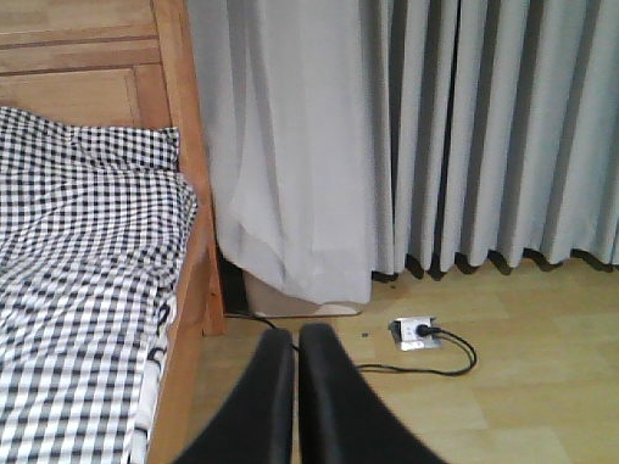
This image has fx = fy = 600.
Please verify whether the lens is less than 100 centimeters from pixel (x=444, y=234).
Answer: No
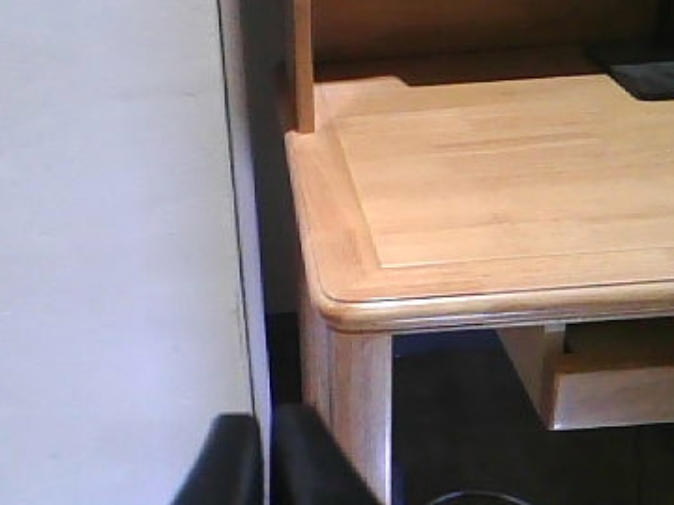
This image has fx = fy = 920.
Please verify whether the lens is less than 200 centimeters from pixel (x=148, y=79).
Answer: Yes
